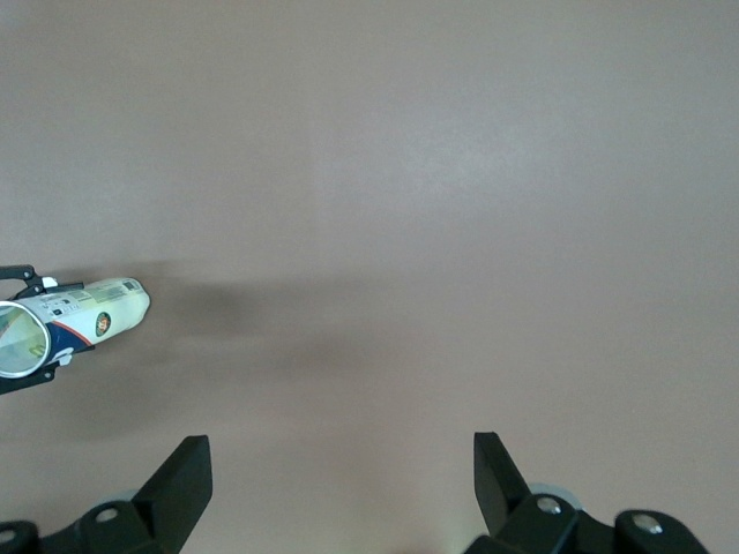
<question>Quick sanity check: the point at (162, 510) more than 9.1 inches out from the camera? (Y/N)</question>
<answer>N</answer>
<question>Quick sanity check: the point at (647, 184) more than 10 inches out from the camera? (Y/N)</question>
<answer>Y</answer>
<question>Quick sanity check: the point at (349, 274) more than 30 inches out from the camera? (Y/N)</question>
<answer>N</answer>
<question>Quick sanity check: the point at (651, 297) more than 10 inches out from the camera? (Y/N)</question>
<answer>Y</answer>
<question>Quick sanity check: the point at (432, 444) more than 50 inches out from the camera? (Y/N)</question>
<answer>N</answer>
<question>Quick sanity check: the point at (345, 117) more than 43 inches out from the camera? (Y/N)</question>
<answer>N</answer>
